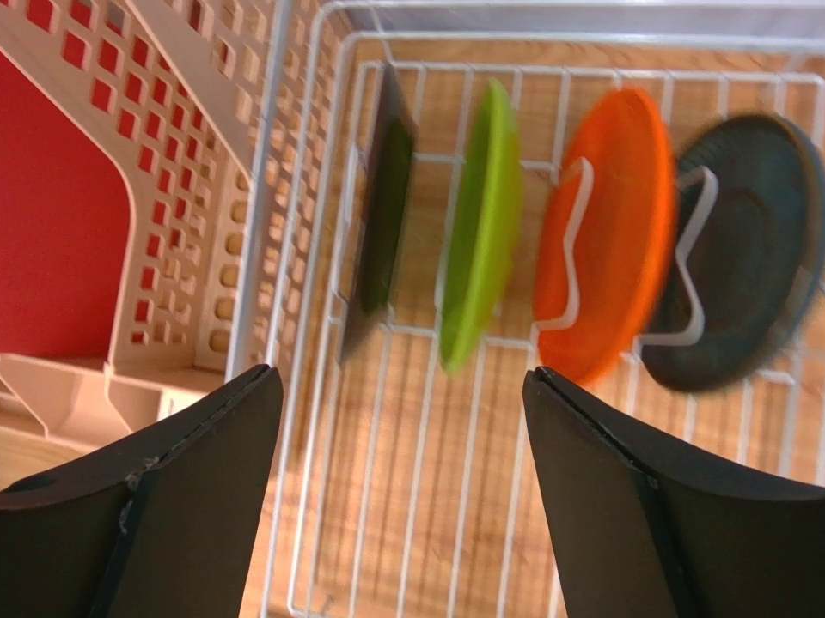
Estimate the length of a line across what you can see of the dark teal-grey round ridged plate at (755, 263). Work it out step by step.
Real span ≈ 12.6 cm
Edges: (718, 388), (770, 115)
Span in the image = √((770 − 718)² + (388 − 115)²) = 278 px
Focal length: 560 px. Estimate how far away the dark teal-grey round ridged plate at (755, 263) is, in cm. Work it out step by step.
Distance = focal length × real span ÷ span in the image = 560 × 12.6 ÷ 278 = 25.4 cm
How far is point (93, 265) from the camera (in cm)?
34.6
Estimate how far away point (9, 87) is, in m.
0.264
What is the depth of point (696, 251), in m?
0.279
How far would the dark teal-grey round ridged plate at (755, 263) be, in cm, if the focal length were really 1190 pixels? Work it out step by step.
Distance = focal length × real span ÷ span in the image = 1190 × 12.6 ÷ 278 = 53.9 cm
